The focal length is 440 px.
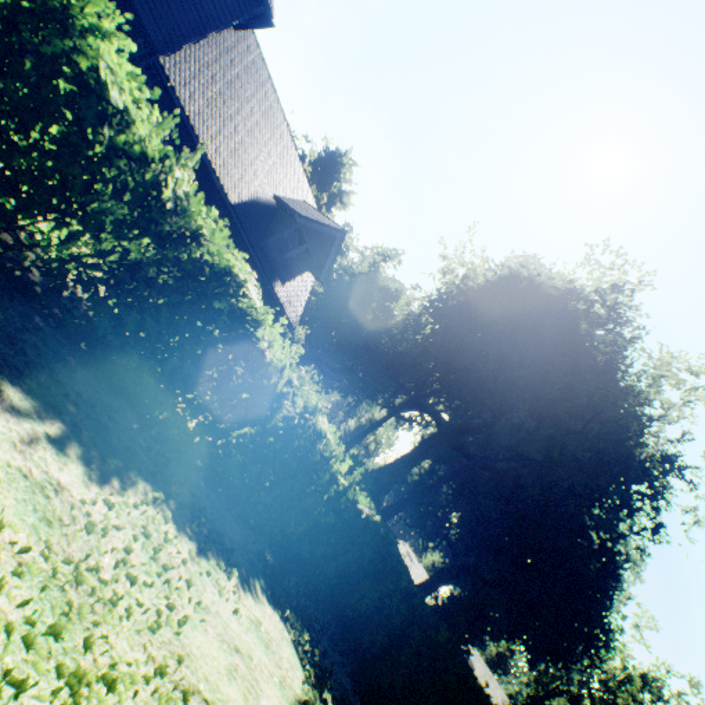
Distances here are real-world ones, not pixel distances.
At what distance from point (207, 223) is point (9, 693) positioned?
16.5ft

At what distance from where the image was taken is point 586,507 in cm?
3227

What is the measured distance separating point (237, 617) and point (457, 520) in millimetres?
57841

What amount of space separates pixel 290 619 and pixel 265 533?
2.07 m

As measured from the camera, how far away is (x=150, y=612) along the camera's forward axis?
12.7ft

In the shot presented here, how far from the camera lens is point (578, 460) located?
36.5 metres

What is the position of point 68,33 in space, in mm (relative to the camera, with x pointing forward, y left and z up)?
(3551, 2467, 2768)

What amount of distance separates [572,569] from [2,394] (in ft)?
169

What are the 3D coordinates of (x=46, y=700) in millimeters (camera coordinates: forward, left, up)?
(2529, 1788, -2018)

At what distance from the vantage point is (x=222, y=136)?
1424 centimetres

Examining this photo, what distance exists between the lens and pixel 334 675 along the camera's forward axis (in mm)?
8783

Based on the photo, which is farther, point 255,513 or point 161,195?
point 255,513

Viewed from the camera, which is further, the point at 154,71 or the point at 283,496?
the point at 154,71

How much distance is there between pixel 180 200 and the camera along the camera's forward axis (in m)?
4.89

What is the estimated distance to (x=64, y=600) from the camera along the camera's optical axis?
10.1 ft

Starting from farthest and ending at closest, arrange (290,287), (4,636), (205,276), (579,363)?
(579,363)
(290,287)
(205,276)
(4,636)

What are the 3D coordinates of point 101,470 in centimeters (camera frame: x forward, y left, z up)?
(428, 251, -117)

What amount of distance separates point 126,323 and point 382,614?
10.6 m

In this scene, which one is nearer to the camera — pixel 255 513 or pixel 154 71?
pixel 255 513

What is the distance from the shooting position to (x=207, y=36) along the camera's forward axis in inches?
469

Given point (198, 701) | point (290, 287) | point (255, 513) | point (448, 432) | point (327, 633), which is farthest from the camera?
point (448, 432)

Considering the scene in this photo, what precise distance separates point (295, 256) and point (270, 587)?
12496mm

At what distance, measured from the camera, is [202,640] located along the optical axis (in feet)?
14.5
